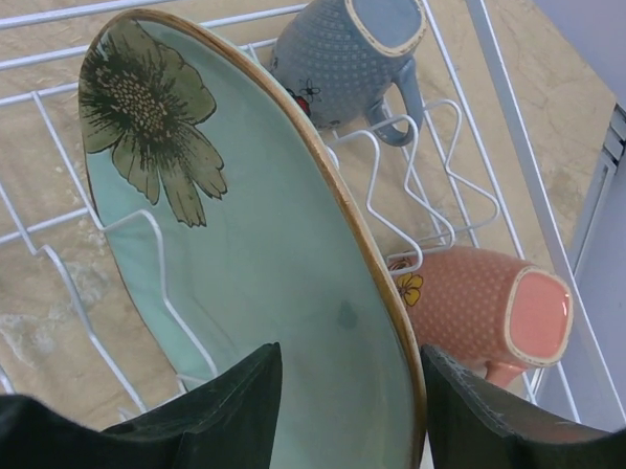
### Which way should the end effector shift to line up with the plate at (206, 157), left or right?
Left, no doubt.

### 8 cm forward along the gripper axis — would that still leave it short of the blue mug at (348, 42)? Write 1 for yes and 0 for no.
1

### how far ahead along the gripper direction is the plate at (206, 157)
About 2.2 in, forward only.

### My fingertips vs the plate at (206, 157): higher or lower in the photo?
The fingertips are lower in the photo.

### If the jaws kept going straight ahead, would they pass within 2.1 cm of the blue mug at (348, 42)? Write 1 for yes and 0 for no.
0

